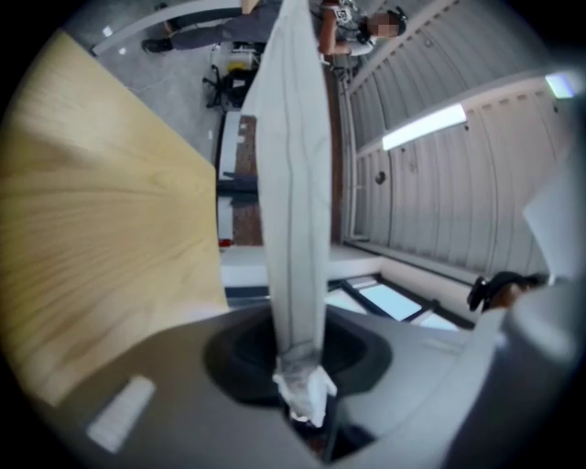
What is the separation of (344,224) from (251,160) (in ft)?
7.225

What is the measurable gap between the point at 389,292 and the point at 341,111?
3692mm

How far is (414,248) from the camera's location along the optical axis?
158.4cm

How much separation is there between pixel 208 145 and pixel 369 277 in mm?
3148

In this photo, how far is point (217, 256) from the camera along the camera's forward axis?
0.443 m

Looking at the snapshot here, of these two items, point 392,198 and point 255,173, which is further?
point 255,173

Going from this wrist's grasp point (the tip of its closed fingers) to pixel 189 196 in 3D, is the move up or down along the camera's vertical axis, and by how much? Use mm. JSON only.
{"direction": "up", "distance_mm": 138}

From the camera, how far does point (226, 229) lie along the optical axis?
232.3 centimetres

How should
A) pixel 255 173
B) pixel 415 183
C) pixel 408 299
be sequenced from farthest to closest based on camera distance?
pixel 255 173 > pixel 415 183 > pixel 408 299

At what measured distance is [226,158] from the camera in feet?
7.084

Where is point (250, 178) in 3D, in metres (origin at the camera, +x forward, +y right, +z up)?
(2.040, -0.697, 0.912)

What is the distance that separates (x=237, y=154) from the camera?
219.7 centimetres

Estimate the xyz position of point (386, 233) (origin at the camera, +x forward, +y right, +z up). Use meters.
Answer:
(2.089, 1.574, 0.040)

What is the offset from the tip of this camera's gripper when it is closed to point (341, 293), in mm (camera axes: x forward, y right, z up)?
(1494, 578, -678)

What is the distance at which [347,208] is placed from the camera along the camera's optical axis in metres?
2.581

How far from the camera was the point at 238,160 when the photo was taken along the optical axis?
2220mm

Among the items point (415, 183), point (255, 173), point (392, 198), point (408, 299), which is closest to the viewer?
point (408, 299)

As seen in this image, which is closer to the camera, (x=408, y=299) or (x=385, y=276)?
(x=408, y=299)

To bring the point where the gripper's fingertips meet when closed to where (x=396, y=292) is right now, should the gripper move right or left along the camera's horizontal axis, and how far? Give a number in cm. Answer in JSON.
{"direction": "right", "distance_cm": 131.1}

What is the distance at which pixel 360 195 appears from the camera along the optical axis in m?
2.744

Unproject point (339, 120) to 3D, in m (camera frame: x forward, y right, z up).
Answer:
(2.527, 1.026, 2.636)

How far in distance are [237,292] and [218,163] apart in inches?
86.53

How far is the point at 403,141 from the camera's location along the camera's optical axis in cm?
127.8

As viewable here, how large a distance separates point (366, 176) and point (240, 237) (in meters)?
2.767

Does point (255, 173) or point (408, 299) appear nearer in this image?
point (408, 299)

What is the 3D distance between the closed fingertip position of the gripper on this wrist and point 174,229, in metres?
0.239

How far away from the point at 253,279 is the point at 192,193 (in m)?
1.327
